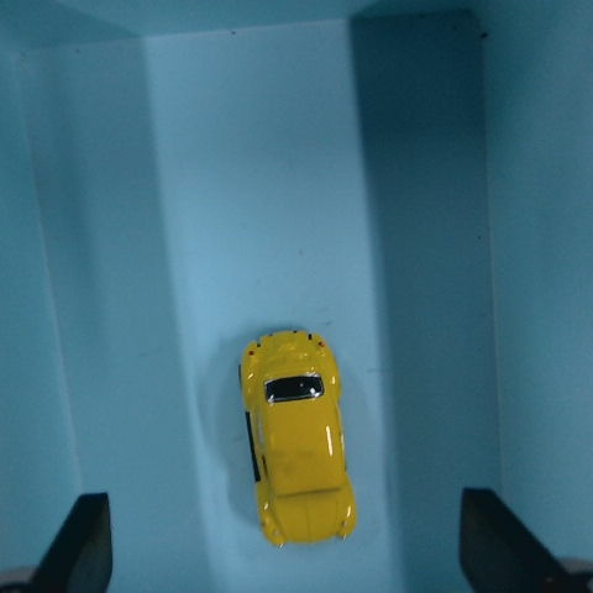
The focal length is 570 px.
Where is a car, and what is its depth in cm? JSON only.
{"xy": [290, 386], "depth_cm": 25.4}
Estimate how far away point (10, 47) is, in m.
0.254
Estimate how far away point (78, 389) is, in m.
0.282
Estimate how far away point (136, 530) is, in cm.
29.4
